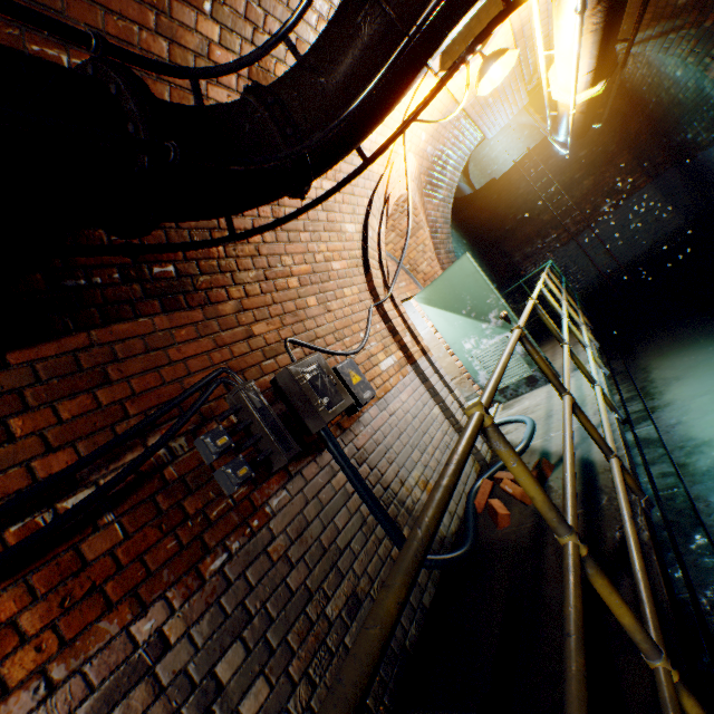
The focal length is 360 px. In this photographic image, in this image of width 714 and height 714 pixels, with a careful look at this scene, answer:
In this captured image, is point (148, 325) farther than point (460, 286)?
No

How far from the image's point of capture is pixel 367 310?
12.6ft

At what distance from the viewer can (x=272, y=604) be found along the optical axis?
1.77m

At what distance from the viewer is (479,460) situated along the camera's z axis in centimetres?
393

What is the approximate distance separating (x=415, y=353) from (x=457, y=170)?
4.43m

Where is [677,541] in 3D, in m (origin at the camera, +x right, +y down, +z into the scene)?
(2.44, 1.40, 2.71)

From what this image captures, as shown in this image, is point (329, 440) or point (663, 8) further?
point (663, 8)

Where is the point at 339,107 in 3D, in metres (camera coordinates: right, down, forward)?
(-0.08, -1.19, 1.71)

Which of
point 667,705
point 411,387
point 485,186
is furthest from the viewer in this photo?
point 485,186

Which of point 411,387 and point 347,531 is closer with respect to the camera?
point 347,531

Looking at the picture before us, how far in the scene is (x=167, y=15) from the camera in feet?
5.89

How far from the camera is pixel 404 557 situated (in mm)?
638

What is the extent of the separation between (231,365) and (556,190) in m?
11.0

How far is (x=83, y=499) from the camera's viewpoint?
55.0 inches

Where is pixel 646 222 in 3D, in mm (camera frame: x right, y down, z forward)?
(7450, -3460, 9188)

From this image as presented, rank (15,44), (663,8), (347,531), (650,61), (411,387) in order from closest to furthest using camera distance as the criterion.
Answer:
(15,44) < (347,531) < (411,387) < (663,8) < (650,61)

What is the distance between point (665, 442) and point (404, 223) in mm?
4253

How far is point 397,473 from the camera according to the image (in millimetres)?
2934

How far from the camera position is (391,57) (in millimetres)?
1496

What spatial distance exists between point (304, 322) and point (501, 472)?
2.26 metres

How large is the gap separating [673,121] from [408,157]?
6.75 metres

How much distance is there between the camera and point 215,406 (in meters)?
2.06

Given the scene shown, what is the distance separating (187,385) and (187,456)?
0.39 metres
